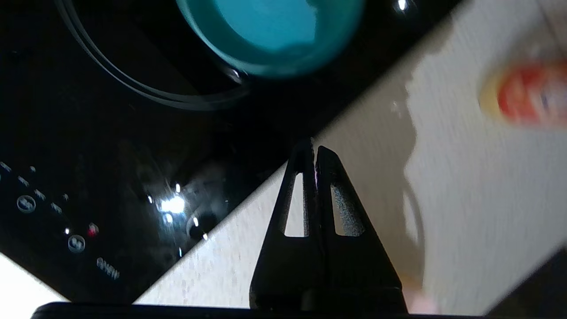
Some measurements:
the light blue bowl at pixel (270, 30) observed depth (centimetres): 22
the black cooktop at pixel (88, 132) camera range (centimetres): 22
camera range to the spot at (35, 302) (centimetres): 24
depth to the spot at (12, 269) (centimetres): 23
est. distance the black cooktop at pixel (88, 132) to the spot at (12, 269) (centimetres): 13
